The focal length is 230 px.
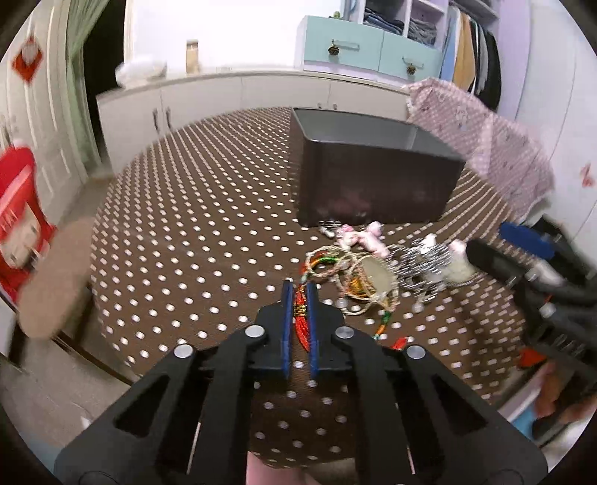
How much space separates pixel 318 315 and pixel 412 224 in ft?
0.467

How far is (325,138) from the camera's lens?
21.9cm

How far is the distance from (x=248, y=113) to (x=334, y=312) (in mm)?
423

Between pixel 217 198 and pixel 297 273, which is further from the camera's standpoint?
pixel 217 198

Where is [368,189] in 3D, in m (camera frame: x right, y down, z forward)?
(0.049, -0.030, 0.159)

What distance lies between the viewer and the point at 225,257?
14.4 centimetres

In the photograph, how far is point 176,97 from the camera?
0.766 m

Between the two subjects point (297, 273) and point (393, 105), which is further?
point (393, 105)

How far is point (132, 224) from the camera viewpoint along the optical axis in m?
0.157

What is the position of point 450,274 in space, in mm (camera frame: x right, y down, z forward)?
(112, 32, 143)

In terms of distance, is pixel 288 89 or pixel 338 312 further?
pixel 288 89

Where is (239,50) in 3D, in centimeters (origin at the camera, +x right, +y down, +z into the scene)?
(-35.2, -104.7, 99.6)

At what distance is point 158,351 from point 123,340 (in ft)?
0.085

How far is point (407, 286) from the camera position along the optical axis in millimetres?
138

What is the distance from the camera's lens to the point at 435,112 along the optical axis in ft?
2.657

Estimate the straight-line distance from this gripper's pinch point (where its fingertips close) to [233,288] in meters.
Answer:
0.039

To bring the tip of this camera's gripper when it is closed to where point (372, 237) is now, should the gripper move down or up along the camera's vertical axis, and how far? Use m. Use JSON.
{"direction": "up", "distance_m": 0.031}

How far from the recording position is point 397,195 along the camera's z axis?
0.548 feet

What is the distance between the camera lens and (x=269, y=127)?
342 millimetres

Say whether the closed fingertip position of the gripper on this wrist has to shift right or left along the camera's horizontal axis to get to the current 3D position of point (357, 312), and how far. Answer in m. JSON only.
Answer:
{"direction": "right", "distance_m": 0.032}

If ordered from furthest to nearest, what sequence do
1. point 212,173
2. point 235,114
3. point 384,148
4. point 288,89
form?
point 288,89 > point 235,114 > point 212,173 > point 384,148

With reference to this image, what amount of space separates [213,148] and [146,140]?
0.920m

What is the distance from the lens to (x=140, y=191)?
0.628 ft

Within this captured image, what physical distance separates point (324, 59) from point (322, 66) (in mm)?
39

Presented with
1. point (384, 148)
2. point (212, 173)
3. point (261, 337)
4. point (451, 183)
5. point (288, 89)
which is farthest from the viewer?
point (288, 89)

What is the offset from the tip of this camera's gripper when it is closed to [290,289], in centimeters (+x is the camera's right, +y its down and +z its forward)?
(-0.4, -0.7, -2.1)

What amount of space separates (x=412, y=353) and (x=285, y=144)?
0.925 ft
